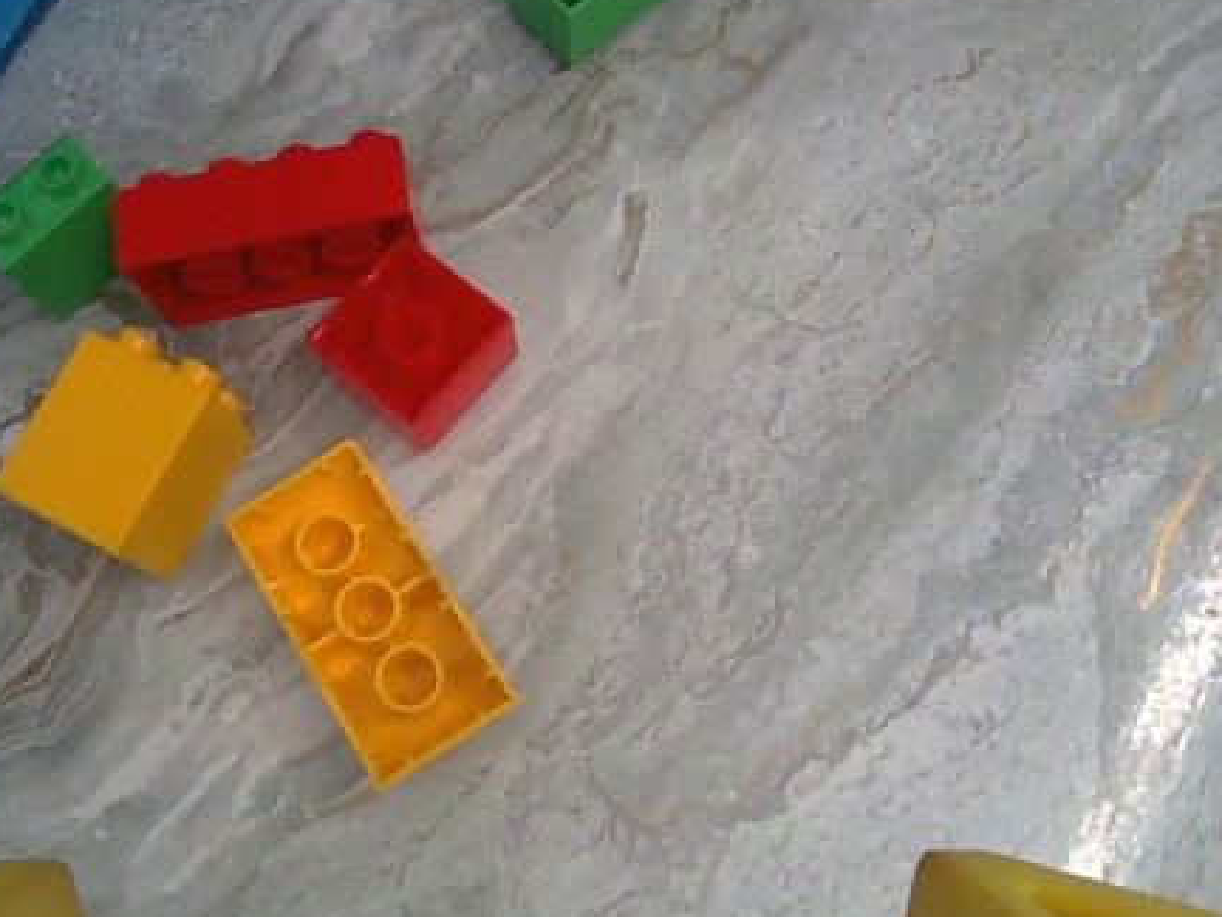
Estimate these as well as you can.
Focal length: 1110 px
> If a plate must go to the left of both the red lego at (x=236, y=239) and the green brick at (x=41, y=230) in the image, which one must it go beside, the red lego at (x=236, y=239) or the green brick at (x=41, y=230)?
the green brick
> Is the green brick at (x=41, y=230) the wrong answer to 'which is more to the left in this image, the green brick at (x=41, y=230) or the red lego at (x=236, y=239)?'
no
